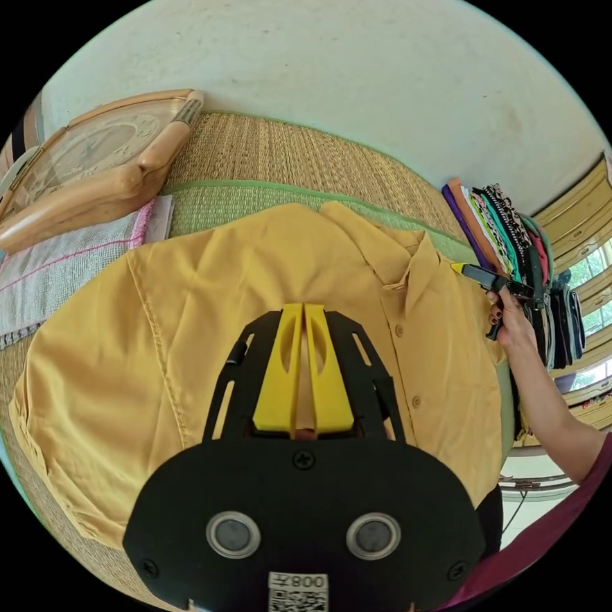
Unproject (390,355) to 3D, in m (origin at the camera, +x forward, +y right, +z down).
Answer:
(0.241, 0.113, 0.066)

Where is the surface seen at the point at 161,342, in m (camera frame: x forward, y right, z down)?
(0.151, -0.137, 0.033)

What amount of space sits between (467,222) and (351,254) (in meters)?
0.734

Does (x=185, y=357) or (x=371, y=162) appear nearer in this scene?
(x=185, y=357)

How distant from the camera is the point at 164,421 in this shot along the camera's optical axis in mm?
131

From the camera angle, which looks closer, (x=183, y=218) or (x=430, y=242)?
(x=183, y=218)

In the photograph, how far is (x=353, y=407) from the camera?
65 mm

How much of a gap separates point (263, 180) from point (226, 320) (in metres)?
0.236

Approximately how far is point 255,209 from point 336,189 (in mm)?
174

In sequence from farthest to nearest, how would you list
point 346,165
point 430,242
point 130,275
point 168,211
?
point 346,165
point 430,242
point 168,211
point 130,275

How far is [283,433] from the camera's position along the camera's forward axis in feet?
0.194

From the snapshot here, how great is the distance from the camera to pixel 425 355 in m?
0.266

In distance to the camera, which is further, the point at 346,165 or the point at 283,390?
the point at 346,165

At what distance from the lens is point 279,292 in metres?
0.201

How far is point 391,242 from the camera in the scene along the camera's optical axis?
251 mm

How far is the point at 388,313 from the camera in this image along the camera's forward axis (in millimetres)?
260

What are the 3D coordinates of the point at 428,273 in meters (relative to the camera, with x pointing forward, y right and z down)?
(0.293, 0.210, -0.057)

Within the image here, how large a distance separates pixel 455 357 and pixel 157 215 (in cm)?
52.2

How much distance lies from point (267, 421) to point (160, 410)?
0.500ft

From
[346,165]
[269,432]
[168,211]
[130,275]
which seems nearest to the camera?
[269,432]

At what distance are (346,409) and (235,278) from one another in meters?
0.166

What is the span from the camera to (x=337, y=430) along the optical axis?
60mm

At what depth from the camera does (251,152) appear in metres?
0.285
